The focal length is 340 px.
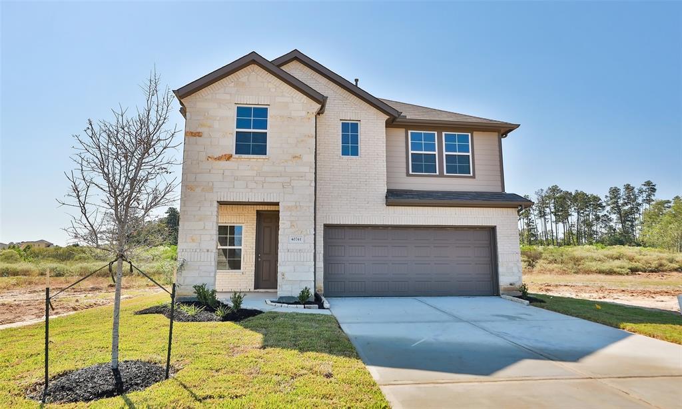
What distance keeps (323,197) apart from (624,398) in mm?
8739

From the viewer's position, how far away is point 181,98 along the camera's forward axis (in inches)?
398

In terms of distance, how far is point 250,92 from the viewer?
34.6 ft

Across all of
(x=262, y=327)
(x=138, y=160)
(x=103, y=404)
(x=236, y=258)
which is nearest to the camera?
(x=103, y=404)

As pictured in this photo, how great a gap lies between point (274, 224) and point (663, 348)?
403 inches

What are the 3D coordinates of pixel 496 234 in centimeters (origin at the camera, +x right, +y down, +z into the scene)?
(533, 102, 1181)

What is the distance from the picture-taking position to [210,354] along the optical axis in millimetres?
4941

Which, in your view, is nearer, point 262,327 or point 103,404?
point 103,404

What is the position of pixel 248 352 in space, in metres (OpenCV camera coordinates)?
(-1.35, 2.16, 5.04)

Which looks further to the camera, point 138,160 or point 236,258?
point 236,258

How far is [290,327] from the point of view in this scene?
6.60 m

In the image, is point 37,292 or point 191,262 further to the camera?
point 37,292

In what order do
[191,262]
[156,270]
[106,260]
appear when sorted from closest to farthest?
[106,260], [191,262], [156,270]

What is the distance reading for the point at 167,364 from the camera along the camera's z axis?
409cm

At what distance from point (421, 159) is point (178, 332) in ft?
30.9

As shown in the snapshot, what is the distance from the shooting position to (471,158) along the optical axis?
1258cm

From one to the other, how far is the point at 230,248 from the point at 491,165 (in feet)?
32.3

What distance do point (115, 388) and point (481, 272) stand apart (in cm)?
1081

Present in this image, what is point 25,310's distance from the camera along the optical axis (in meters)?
9.16

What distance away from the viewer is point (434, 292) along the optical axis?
1146cm

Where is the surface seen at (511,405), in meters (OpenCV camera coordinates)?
(1.71, 2.01, 3.46)

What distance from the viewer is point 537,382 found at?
4070 millimetres

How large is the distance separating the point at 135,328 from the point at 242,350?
276cm
